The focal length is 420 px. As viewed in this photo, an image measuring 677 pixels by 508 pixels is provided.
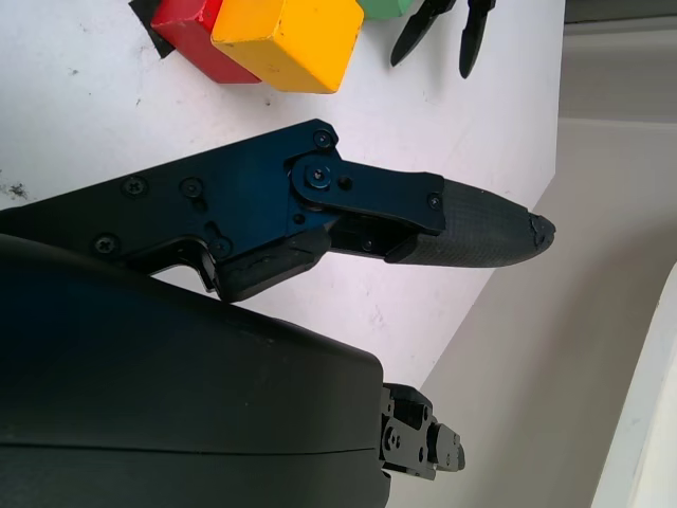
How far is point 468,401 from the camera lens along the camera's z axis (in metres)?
0.889

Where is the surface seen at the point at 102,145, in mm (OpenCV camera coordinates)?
(-132, -59, 222)

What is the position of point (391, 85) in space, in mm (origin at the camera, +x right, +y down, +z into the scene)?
(43, -164, 400)

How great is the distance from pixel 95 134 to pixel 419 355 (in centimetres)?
52.9

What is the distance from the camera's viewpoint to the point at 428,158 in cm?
49.1

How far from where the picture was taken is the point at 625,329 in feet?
2.989

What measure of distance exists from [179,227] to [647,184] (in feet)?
4.612

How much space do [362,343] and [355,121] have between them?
256mm

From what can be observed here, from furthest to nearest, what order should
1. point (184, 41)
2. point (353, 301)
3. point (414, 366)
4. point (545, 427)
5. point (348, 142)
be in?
point (545, 427) > point (414, 366) > point (353, 301) > point (348, 142) > point (184, 41)

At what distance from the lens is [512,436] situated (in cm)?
82.6

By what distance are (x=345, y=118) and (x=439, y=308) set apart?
1.228 ft

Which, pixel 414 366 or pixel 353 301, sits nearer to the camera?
pixel 353 301

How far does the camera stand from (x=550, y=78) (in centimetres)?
74.1

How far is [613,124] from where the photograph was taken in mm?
1378

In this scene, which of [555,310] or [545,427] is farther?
[555,310]

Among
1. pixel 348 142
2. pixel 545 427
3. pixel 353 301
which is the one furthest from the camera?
pixel 545 427

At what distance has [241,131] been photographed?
0.287m

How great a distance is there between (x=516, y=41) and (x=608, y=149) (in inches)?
35.91

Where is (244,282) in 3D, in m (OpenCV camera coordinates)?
(-0.021, 0.005, 0.083)

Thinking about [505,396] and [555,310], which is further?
[555,310]

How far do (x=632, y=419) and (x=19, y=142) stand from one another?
766 mm

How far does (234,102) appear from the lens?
276 mm

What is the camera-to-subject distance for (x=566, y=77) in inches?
64.84
